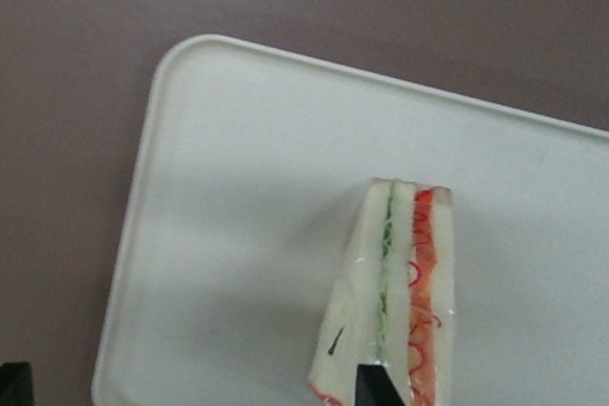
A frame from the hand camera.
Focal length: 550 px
| the tray at (236, 260) left/right of gripper | right |
| the tray at (236, 260) forward distance from tips along the gripper's pointing direction | 180 mm |
